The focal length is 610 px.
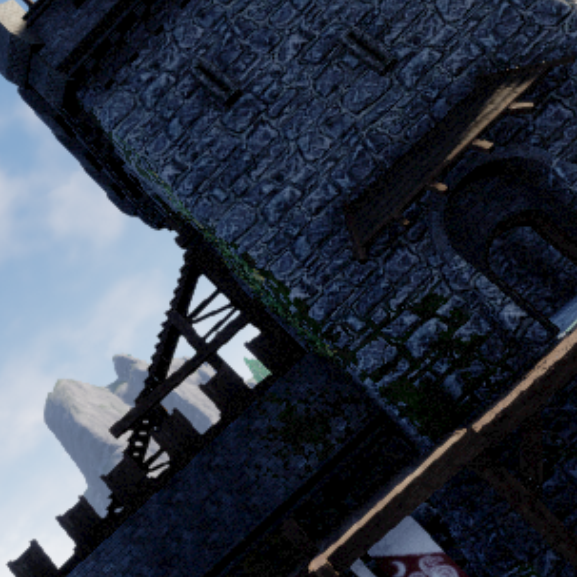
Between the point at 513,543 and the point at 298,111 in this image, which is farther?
the point at 298,111

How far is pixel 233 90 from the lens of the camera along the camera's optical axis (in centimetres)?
1733

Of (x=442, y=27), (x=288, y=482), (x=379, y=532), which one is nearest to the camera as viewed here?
(x=379, y=532)

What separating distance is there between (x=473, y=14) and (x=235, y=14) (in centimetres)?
601

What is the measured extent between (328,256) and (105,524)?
1004 centimetres

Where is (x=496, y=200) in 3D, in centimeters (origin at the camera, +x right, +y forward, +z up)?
(497, 1697, 195)

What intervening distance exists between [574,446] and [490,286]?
3960 mm

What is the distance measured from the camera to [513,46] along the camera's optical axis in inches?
674

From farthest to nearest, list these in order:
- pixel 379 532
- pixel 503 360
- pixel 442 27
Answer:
pixel 442 27, pixel 503 360, pixel 379 532

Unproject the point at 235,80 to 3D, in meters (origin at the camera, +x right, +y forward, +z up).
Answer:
(-1.61, 17.62, 5.38)

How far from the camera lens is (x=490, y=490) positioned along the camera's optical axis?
13454mm

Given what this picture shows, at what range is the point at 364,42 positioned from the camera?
57.2 feet

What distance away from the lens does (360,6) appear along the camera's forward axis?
17.8 m

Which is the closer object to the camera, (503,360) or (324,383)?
(503,360)

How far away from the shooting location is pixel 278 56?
58.0 ft

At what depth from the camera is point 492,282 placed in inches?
641

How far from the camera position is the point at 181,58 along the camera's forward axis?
58.9ft

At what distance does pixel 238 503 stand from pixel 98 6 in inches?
570

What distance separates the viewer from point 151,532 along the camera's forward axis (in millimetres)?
15829

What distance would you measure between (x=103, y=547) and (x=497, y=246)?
17.2m

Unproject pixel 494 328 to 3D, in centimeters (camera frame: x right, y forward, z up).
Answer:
(462, 1523, -110)

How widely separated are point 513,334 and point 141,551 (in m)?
11.0
